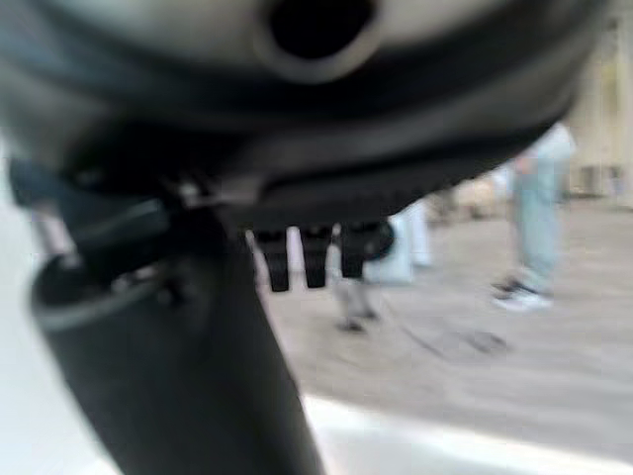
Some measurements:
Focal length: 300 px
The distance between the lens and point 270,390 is 7.0 centimetres.
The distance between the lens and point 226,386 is 6.2 centimetres.
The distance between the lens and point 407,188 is 6.4 centimetres.
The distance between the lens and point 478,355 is 102.0 centimetres.
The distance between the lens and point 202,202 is 5.9 centimetres.
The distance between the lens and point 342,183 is 6.1 centimetres.
